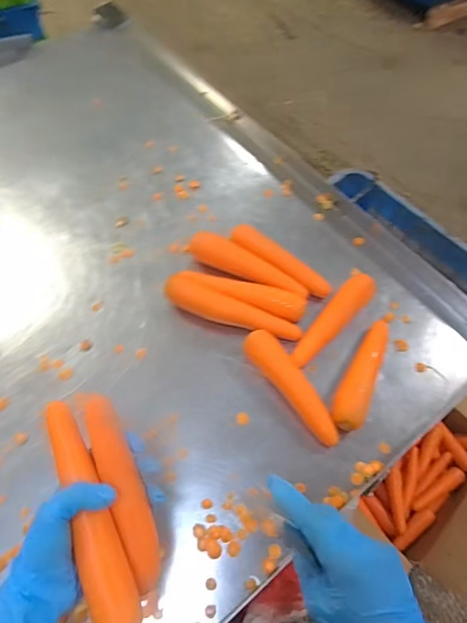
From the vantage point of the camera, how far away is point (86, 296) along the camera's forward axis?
0.642m

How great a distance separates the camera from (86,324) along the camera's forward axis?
2.030 feet

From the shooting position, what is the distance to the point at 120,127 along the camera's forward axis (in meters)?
0.833

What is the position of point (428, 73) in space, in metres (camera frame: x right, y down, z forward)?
(0.975, -1.187, 2.116)

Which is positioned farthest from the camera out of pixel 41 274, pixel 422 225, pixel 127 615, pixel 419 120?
pixel 419 120

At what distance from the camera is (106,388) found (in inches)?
22.24

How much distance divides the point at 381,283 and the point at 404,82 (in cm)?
187.5

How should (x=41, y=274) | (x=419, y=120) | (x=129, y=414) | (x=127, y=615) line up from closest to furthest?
(x=127, y=615)
(x=129, y=414)
(x=41, y=274)
(x=419, y=120)

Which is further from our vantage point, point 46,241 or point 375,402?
point 46,241

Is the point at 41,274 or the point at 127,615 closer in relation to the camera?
the point at 127,615

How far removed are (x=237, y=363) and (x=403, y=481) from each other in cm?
86.1

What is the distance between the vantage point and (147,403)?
56.1cm

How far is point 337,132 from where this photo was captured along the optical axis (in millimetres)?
2116

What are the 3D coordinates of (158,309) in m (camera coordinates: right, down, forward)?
(-0.113, -0.004, 0.634)

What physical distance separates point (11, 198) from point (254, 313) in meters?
0.477

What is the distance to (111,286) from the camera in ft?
2.146

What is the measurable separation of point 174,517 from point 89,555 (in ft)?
0.520

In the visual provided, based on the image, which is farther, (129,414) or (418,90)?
(418,90)

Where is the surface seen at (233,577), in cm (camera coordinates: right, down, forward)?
(0.0, 29.3, 46.6)

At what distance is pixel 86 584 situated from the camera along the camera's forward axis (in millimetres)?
342

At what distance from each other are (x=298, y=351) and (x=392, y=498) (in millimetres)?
808

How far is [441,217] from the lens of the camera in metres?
1.885

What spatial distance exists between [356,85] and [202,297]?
6.582 ft
